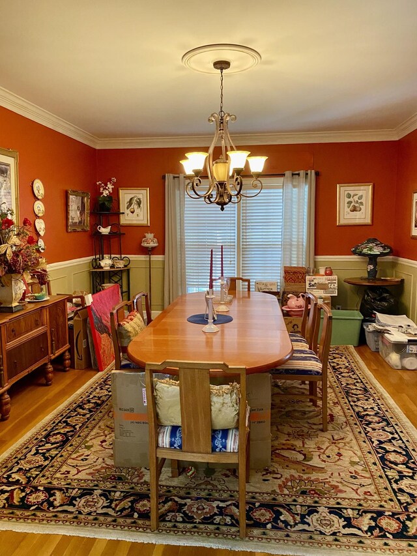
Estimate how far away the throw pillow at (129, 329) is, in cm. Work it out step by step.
Endpoints: (142, 318), (119, 343)
Physical size ~ 24.5 cm
Size in the image = sqrt((142 - 119)**2 + (343 - 318)**2) = 34 px
Focal length ~ 420 px
Depth = focal length * physical size / size in the image = 420 * 24.5 / 34 = 302.6 cm
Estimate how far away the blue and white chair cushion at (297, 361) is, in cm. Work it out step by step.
Endpoints: (272, 371), (322, 372)
Physical size ~ 35.2 cm
Size in the image = sqrt((322 - 272)**2 + (372 - 371)**2) = 50 px
Depth = focal length * physical size / size in the image = 420 * 35.2 / 50 = 295.7 cm
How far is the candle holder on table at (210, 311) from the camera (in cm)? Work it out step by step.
Endpoints: (210, 289), (210, 333)
Physical size ~ 30.0 cm
Size in the image = 333 - 289 = 44 px
Depth = focal length * physical size / size in the image = 420 * 30.0 / 44 = 286.4 cm
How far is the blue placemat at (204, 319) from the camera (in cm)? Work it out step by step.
Endpoints: (187, 319), (232, 318)
Physical size ~ 34.8 cm
Size in the image = sqrt((232 - 187)**2 + (319 - 318)**2) = 45 px
Depth = focal length * physical size / size in the image = 420 * 34.8 / 45 = 324.8 cm
